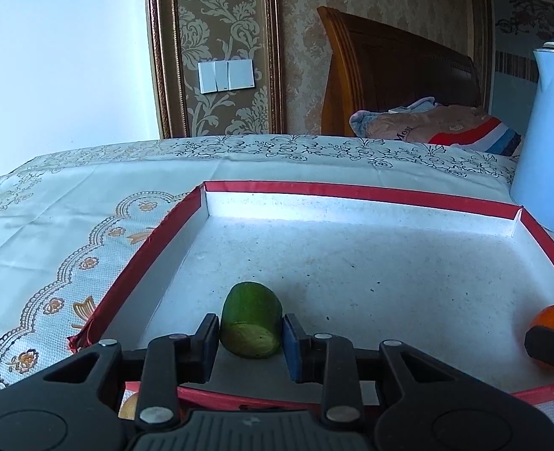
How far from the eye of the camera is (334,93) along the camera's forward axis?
1.094 meters

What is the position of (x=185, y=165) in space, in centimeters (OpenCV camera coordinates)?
(-12.3, -8.3, 41.6)

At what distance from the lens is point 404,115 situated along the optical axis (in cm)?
109.4

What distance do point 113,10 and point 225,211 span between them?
71.2 centimetres

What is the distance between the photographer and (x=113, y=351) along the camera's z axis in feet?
0.270

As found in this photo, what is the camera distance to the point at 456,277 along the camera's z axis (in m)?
0.214

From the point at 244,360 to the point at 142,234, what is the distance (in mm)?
169

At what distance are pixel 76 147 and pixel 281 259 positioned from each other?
2.427 ft

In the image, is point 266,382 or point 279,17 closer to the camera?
point 266,382

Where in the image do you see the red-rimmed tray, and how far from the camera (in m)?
(338, 191), 0.271 m

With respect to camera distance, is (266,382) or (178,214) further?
(178,214)

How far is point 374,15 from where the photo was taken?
118.0 cm

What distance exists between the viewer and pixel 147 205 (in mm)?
323

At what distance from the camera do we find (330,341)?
9.7cm

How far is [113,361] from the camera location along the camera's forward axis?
0.252 ft

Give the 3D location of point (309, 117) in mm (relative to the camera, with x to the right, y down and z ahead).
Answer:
(128, -410, 1158)

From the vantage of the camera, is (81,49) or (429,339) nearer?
(429,339)

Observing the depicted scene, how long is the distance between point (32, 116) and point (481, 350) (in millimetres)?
932
